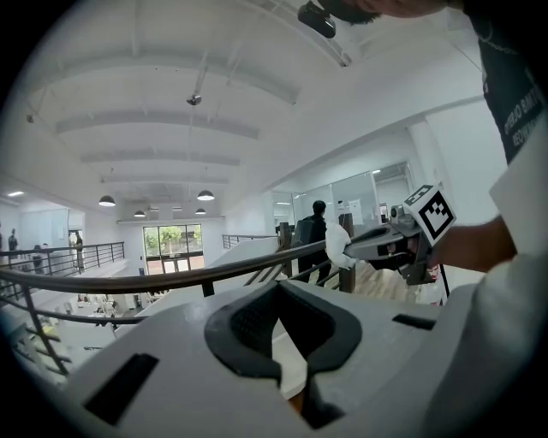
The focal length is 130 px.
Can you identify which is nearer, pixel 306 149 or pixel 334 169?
pixel 306 149

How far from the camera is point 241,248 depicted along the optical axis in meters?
2.309

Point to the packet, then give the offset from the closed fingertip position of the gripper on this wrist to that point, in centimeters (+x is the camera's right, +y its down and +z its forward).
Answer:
[338, 245], offset (10.4, -0.6, 10.0)

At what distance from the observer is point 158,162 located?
3454 mm

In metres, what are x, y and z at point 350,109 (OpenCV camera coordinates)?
(1.064, -1.518, 1.338)

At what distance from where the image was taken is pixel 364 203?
306.7 centimetres

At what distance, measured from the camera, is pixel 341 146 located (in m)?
1.581

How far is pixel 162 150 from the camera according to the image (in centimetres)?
310.9

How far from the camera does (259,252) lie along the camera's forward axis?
2.503 m

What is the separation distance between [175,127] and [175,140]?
56.3 centimetres

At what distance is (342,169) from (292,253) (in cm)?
303.1

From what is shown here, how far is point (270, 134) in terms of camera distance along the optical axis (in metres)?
3.001

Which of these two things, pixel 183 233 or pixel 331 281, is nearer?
pixel 331 281

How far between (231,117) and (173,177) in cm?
377.9

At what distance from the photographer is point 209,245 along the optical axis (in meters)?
6.544

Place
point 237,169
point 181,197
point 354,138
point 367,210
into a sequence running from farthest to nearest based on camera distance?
point 181,197 > point 237,169 > point 367,210 > point 354,138

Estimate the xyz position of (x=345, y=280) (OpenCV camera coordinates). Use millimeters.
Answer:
(970, 859, 1542)

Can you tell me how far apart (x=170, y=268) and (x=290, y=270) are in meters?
7.267
